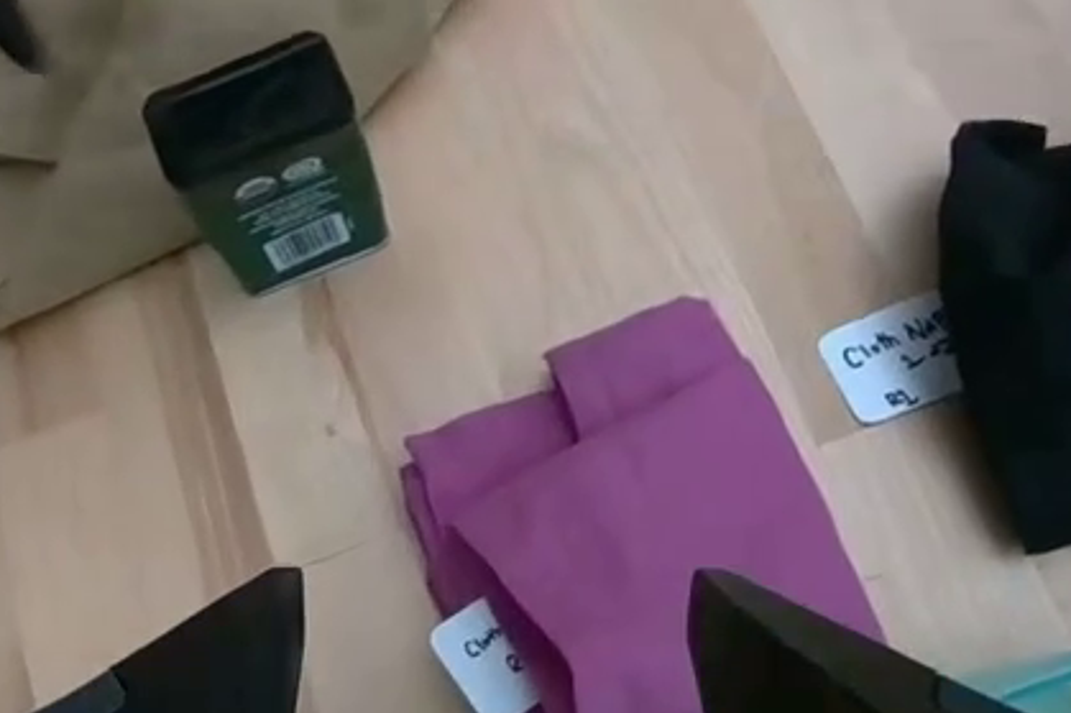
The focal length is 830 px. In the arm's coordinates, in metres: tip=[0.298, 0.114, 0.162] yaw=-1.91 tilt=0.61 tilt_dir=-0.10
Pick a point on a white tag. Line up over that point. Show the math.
White tag: pixel (479, 658)
Going straight down, the gripper lands at: (532, 624)
Gap right in the picture ≈ -0.017 m
Gap up in the picture ≈ -0.009 m
Picture right, in the arm's axes = (cos(yaw), sin(yaw)) = (cos(-1.91), sin(-1.91)) = (-0.333, -0.943)
Picture up, in the arm's axes = (-sin(yaw), cos(yaw)) = (0.943, -0.333)
Move = gap right × picture right + gap up × picture up = -0.017 × (-0.333, -0.943) + (-0.009) × (0.943, -0.333) = (-0.003, 0.019) m
New position = tip + move = (0.298, 0.114) + (-0.003, 0.019) = (0.295, 0.133) m
Distance to move = √((-0.003)² + 0.019²) = 0.019 m
Lined up before moving (within 0.02 m)? 0.019 < 0.02, so yes
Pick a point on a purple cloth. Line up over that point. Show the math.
Purple cloth: pixel (622, 481)
Going straight down, the gripper lands at: (532, 624)
Gap right in the picture ≈ 0.026 m
Gap up in the picture ≈ 0.041 m
Picture right, in the arm's axes = (cos(yaw), sin(yaw)) = (cos(-1.91), sin(-1.91)) = (-0.333, -0.943)
Picture up, in the arm's axes = (-sin(yaw), cos(yaw)) = (0.943, -0.333)
Move = gap right × picture right + gap up × picture up = 0.026 × (-0.333, -0.943) + 0.041 × (0.943, -0.333) = (0.030, -0.038) m
New position = tip + move = (0.298, 0.114) + (0.030, -0.038) = (0.328, 0.076) m
Distance to move = √(0.030² + (-0.038)²) = 0.048 m
Lined up before moving (within 0.02 m)? 0.048 ≥ 0.02, so no
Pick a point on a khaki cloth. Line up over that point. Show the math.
Khaki cloth: pixel (70, 213)
Going straight down, the gripper lands at: (532, 624)
Gap right in the picture ≈ -0.162 m
Gap up in the picture ≈ 0.146 m
Picture right, in the arm's axes = (cos(yaw), sin(yaw)) = (cos(-1.91), sin(-1.91)) = (-0.333, -0.943)
Picture up, in the arm's axes = (-sin(yaw), cos(yaw)) = (0.943, -0.333)
Move = gap right × picture right + gap up × picture up = -0.162 × (-0.333, -0.943) + 0.146 × (0.943, -0.333) = (0.192, 0.104) m
New position = tip + move = (0.298, 0.114) + (0.192, 0.104) = (0.490, 0.218) m
Distance to move = √(0.192² + 0.104²) = 0.218 m
Lined up before moving (within 0.02 m)? 0.218 ≥ 0.02, so no
